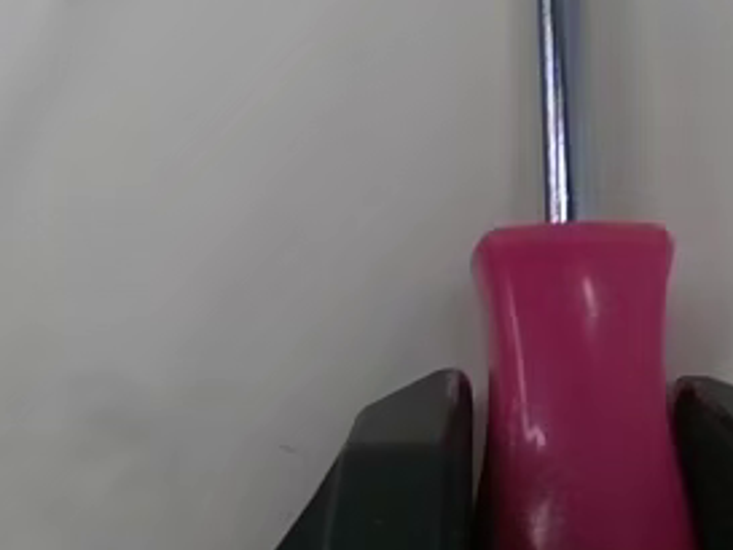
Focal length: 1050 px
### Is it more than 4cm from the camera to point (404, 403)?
yes

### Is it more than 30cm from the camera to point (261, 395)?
no

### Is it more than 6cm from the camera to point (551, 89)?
yes

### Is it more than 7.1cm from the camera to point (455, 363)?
yes

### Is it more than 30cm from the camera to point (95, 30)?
no

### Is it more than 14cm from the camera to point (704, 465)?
no

